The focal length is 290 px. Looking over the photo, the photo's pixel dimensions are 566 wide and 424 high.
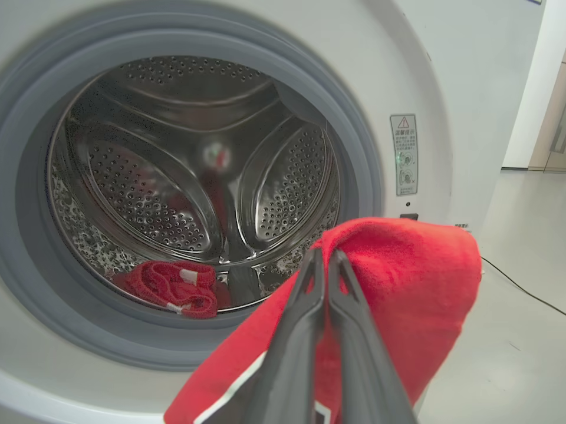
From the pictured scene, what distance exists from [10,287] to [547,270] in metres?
1.462

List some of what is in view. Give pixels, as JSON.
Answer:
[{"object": "steel drum", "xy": [178, 176]}]

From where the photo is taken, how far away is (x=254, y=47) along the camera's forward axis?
7.55 inches

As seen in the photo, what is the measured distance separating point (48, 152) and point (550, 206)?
2.442 m

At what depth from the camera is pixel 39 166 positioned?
0.776ft

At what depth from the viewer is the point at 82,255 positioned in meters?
0.313

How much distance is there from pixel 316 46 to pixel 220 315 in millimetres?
287

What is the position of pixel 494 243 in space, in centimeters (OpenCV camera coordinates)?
(94.7, 14.4, 120.3)

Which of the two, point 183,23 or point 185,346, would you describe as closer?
point 183,23

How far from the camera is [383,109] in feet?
0.747

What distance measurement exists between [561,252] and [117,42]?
5.469ft

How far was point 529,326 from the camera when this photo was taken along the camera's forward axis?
0.739m

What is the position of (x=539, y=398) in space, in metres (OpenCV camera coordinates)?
(0.533, 0.396, 0.540)

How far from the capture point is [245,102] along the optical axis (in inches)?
18.55

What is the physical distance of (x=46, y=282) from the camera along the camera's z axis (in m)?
0.242

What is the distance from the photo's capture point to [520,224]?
1416mm

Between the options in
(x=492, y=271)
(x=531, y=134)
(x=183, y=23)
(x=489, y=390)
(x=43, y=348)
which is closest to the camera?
(x=183, y=23)

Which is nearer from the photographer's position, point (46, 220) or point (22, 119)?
point (22, 119)
